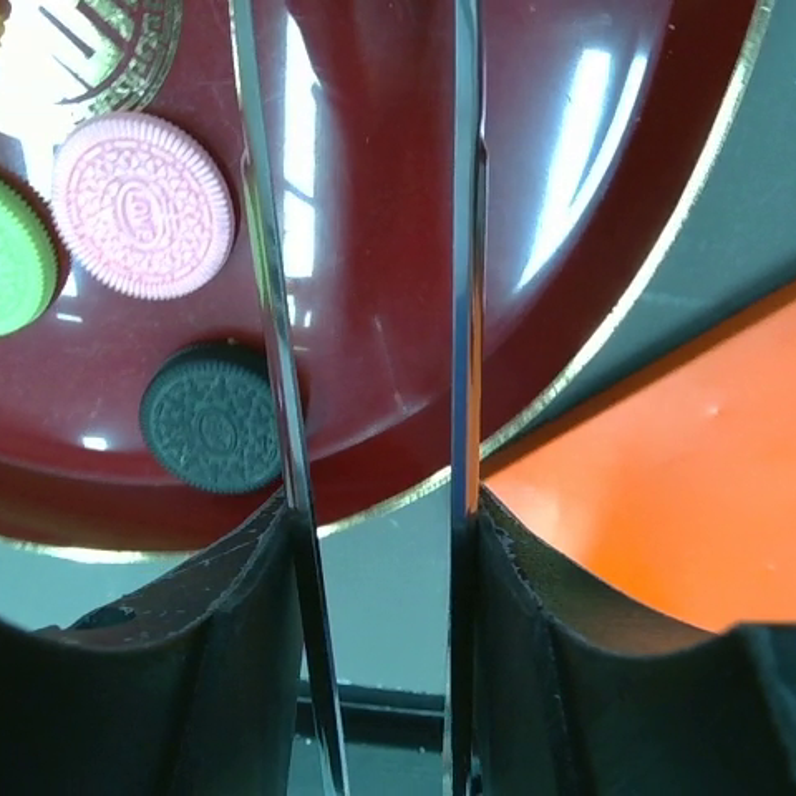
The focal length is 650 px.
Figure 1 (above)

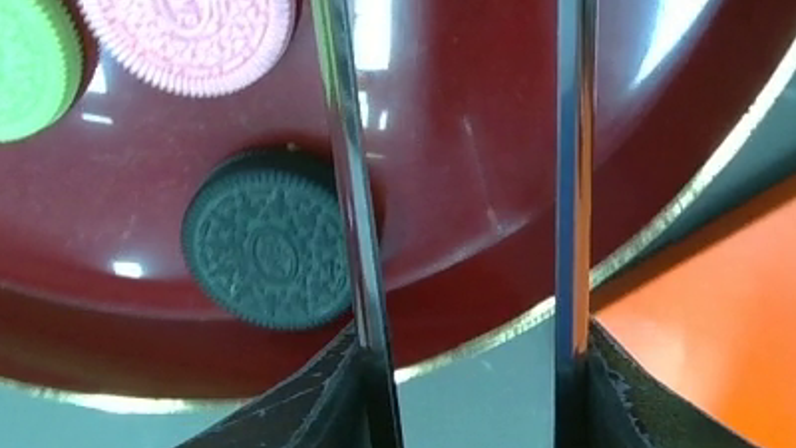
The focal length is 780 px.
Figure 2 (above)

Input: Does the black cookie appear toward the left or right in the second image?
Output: left
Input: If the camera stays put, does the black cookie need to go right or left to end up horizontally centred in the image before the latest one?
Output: right
